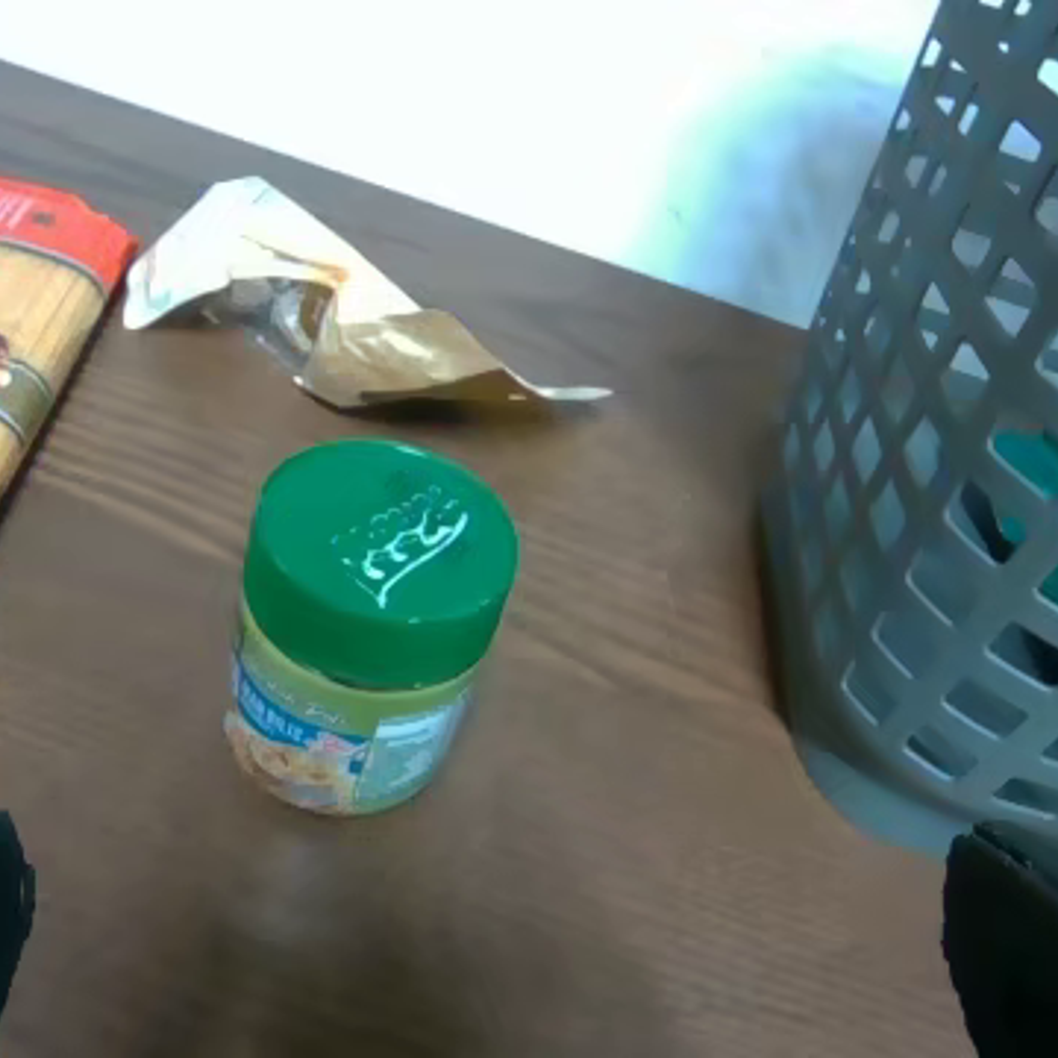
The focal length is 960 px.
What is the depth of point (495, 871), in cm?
26.5
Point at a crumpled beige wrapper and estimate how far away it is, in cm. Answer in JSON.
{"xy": [315, 292], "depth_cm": 40.4}
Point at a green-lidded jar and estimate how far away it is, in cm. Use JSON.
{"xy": [377, 662], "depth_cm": 21.6}
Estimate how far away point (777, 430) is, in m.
0.500
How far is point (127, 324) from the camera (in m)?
0.412
